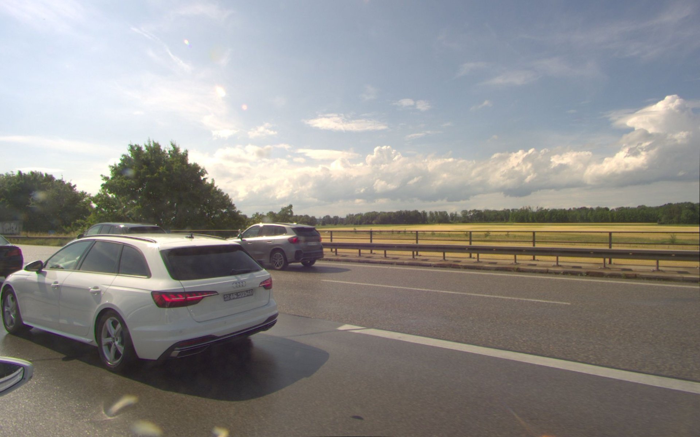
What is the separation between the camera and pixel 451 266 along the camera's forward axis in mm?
13453

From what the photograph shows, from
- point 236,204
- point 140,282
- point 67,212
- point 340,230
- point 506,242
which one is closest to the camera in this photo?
point 140,282

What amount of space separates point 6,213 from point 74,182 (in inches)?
475

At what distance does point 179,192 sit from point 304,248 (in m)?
23.6

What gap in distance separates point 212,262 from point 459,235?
40.7 feet

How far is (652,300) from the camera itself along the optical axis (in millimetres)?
7230

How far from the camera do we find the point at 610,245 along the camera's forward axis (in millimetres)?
12245

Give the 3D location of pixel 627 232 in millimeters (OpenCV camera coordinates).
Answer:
(9301, 226, 12009)

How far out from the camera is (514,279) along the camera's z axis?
33.3 ft

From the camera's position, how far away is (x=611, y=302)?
22.9 feet

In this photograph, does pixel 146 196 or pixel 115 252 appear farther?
pixel 146 196

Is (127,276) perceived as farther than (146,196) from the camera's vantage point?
No

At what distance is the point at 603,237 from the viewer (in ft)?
40.8

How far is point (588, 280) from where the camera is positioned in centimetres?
992

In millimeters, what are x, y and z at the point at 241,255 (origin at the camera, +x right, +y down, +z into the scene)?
(-1392, 374, 4564)

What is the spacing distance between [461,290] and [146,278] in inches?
267

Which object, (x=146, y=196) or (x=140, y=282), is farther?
(x=146, y=196)

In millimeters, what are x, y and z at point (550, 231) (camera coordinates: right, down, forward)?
(7407, 223, 13234)

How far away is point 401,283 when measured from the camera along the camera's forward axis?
9.41 m

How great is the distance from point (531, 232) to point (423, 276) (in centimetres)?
557

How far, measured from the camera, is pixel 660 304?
695 centimetres

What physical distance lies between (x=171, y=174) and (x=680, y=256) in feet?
108

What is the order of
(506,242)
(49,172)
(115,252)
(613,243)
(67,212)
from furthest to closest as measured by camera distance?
(49,172), (67,212), (506,242), (613,243), (115,252)
